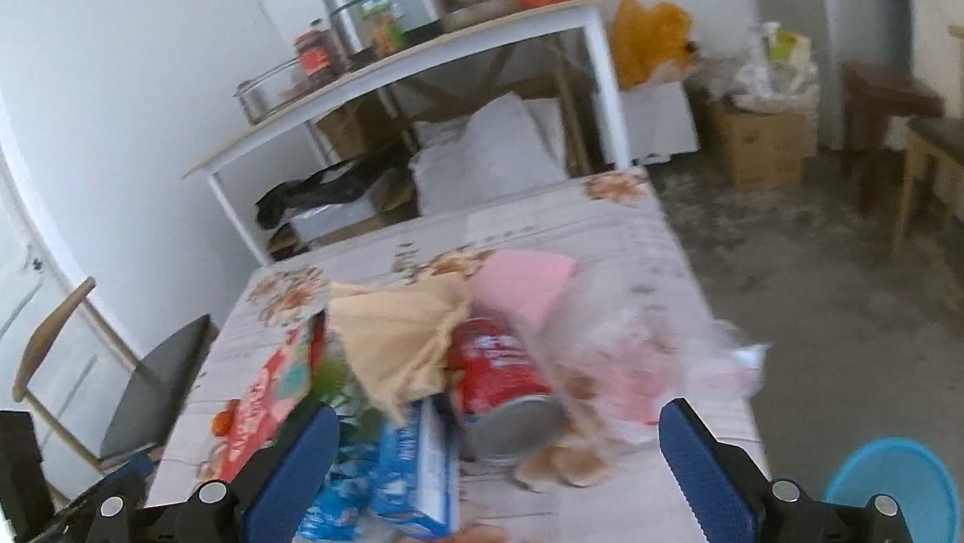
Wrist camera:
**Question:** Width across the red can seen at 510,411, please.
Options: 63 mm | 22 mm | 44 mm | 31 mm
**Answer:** 63 mm

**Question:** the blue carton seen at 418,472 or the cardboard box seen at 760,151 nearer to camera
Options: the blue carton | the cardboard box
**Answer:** the blue carton

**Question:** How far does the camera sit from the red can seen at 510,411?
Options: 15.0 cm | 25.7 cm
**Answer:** 25.7 cm

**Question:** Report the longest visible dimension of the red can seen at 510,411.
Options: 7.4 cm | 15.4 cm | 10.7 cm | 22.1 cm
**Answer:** 10.7 cm

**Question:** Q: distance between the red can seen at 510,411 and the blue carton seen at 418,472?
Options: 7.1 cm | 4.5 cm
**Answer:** 7.1 cm

